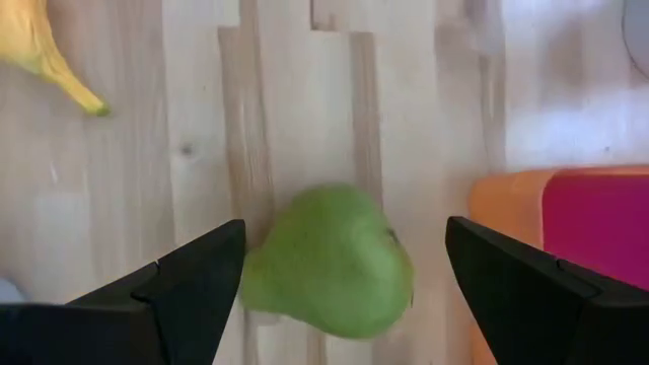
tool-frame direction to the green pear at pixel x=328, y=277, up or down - down
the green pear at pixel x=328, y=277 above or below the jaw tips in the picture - below
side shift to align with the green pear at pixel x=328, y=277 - left 0.8cm
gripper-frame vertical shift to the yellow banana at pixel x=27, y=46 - up 6.1cm
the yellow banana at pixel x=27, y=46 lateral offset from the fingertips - left 15.0cm
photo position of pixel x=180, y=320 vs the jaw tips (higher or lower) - lower
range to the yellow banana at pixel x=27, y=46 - 15.6cm
